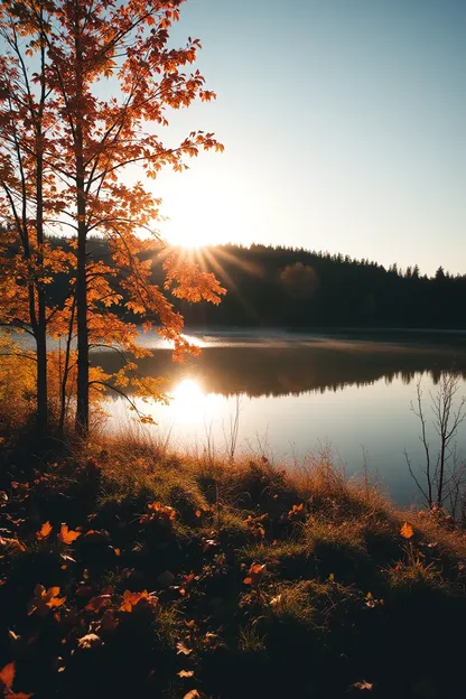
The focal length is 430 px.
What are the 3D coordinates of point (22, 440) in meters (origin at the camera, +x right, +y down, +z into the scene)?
(-3.40, 1.48, 6.96)

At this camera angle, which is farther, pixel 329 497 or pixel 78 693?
pixel 329 497

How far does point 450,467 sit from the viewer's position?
12.8 metres

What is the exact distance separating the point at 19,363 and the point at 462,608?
37.2ft

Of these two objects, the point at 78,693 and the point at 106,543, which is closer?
the point at 78,693

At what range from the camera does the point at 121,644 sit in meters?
3.05

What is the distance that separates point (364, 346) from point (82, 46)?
5421 centimetres

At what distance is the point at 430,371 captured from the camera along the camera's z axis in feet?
113

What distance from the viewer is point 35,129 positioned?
288 inches

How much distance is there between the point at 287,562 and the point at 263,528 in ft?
2.64

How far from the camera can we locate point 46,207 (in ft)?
24.8

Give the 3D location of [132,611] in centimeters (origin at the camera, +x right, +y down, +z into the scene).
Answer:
(-75, 196, 323)

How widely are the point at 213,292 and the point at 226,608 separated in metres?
5.52

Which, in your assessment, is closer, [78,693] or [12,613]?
[78,693]

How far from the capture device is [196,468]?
6586mm

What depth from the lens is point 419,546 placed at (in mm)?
4754

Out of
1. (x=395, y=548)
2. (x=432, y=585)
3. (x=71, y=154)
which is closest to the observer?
(x=432, y=585)

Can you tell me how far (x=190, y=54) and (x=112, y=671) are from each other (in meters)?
8.10

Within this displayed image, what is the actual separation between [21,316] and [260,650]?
8.02 meters

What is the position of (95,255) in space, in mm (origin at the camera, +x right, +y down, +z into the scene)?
(-2811, -1916, 8820)

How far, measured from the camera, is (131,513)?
195 inches

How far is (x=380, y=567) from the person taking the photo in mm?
4336

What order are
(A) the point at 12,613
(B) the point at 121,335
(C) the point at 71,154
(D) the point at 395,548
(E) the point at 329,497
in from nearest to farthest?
(A) the point at 12,613 → (D) the point at 395,548 → (E) the point at 329,497 → (C) the point at 71,154 → (B) the point at 121,335
